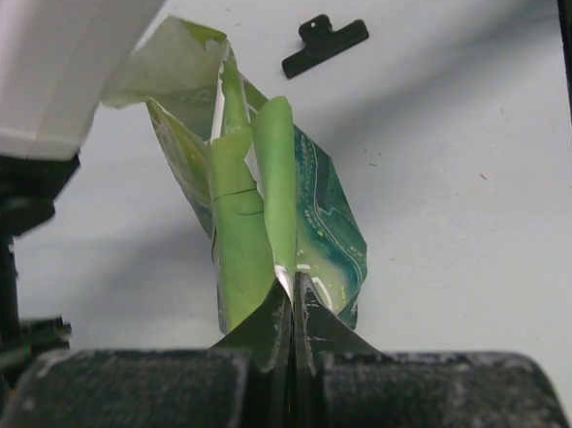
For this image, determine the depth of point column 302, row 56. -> Approximately 429 mm.
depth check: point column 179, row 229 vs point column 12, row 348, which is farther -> Point column 179, row 229 is more distant.
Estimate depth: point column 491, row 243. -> Somewhere near 341 mm.
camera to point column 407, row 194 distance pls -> Roughly 374 mm.
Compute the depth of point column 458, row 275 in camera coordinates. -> Its depth is about 346 mm.
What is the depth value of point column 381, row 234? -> Approximately 377 mm.
